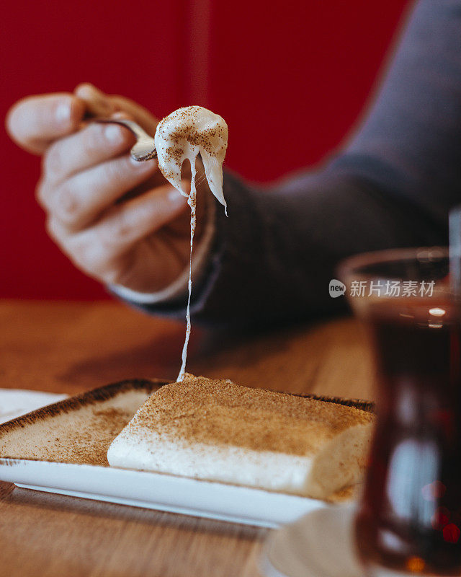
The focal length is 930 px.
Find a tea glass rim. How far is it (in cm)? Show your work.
Location: (387, 257)
Endpoints: (337, 269), (448, 249)
Apparent size = √((448 − 337)² + (269 − 249)²) = 113 px
True size ≈ 4.8 cm
Depth = focal length × true size ÷ apparent size = 930 × 4.8 ÷ 113 = 39.5 cm
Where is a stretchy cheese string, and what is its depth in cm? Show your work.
Location: (183, 147)
Endpoints: (181, 379), (194, 106)
Apparent size = √((194 − 181)² + (379 − 106)²) = 273 px
True size ≈ 14.0 cm
Depth = focal length × true size ÷ apparent size = 930 × 14.0 ÷ 273 = 47.7 cm
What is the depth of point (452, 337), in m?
0.355
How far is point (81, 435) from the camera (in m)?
0.495
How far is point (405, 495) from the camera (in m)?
0.357
